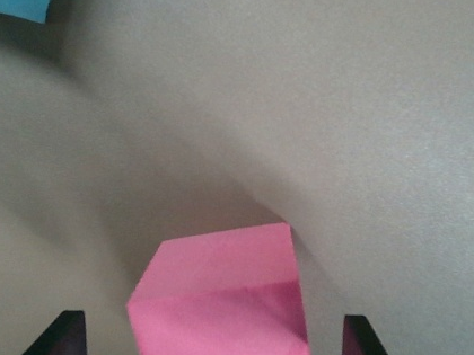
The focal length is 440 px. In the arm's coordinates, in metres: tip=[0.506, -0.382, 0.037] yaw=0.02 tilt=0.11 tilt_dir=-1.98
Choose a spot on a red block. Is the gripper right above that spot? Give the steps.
Red block: at (229, 342)
Going straight down, the gripper lands at: (215, 336)
Error right in the picture ≈ 0.007 m
Error up in the picture ≈ 0.007 m
Picture right, in the arm's axes = (cos(yaw), sin(yaw)) = (cos(0.02), sin(0.02)) = (1.000, 0.020)
Picture up, in the arm's axes = (-sin(yaw), cos(yaw)) = (-0.020, 1.000)
Move = error right × picture right + error up × picture up = 0.007 × (1.000, 0.020) + 0.007 × (-0.020, 1.000) = (0.007, 0.007) m
New position = tip + move = (0.506, -0.382) + (0.007, 0.007) = (0.513, -0.375) m
Distance to move = √(0.007² + 0.007²) = 0.010 m
Lined up (within 0.02 m)? 0.010 < 0.02, so yes
